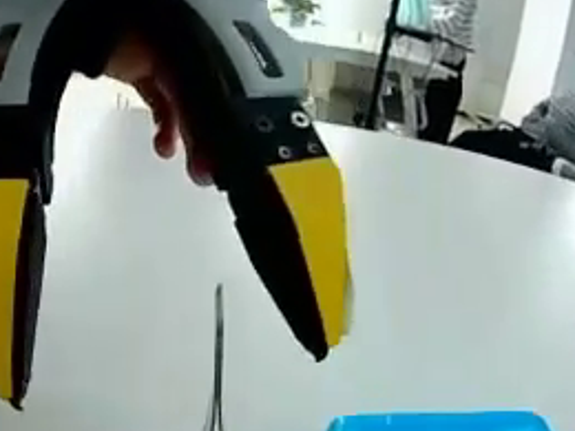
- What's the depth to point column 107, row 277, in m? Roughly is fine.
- 0.32 m or so.
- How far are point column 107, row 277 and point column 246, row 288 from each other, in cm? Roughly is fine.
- About 10 cm apart.
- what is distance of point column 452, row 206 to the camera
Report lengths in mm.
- I'd estimate 548 mm.
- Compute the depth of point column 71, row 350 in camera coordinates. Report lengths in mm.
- Maybe 250 mm.
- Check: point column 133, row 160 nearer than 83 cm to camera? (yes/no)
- yes
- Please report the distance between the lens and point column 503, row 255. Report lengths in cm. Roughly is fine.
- Point column 503, row 255 sits about 46 cm away.
